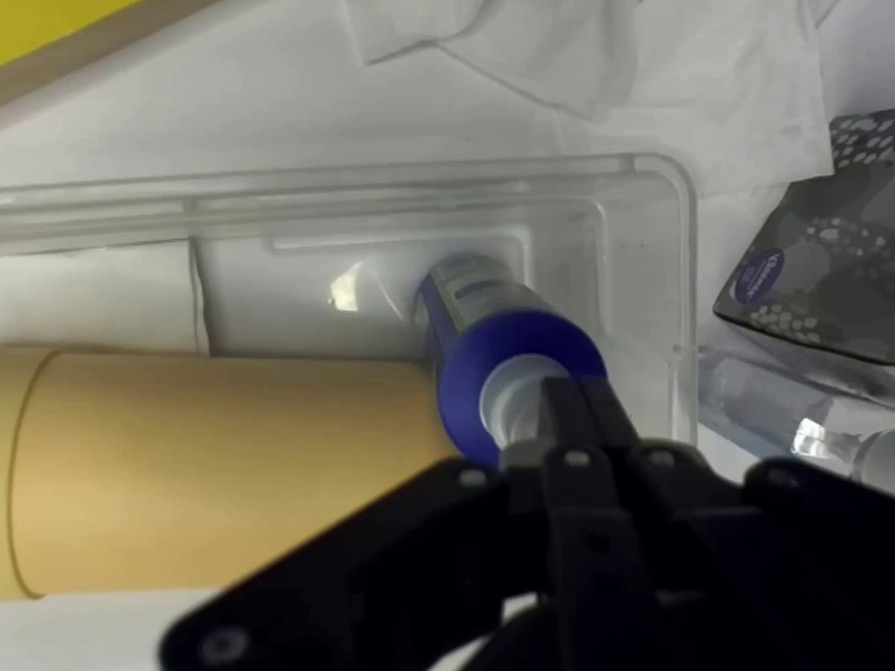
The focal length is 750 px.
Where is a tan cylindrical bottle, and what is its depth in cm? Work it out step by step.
Pixel: (188, 475)
Edge pixels: (150, 354), (155, 590)
Apparent size = sqrt((155 - 150)^2 + (590 - 354)^2) = 236 px
True size ≈ 8.8 cm
Distance from the camera = focal length * true size / apparent size = 750 * 8.8 / 236 = 28.0 cm
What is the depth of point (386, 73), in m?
0.331
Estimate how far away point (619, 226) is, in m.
0.287
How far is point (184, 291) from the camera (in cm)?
32.7
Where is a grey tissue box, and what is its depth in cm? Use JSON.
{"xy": [889, 222], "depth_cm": 28.9}
